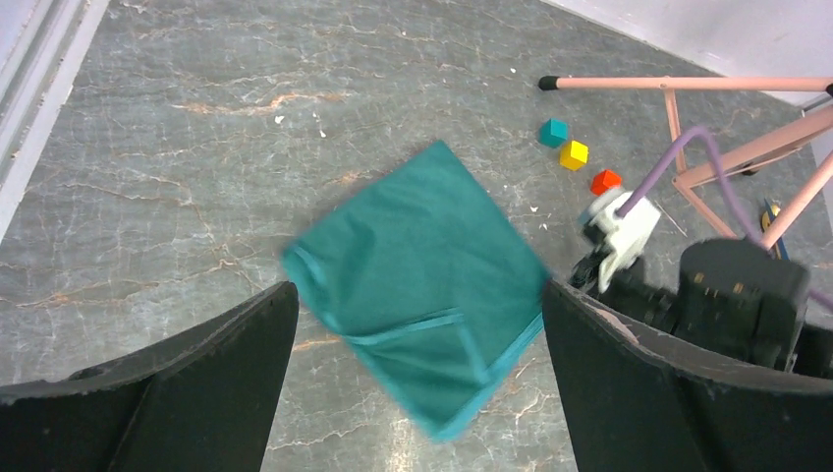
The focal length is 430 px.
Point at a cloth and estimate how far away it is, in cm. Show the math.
Position in the image: (417, 274)
Endpoints: (354, 198), (503, 377)
Span in the image = √((503 − 354)² + (377 − 198)²) = 233 px
Actual span ≈ 24.6 cm
Distance = focal length × actual span / span in the image = 430 × 24.6 / 233 = 45.4 cm
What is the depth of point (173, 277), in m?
0.376
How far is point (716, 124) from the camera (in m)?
0.703
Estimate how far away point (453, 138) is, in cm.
51.8
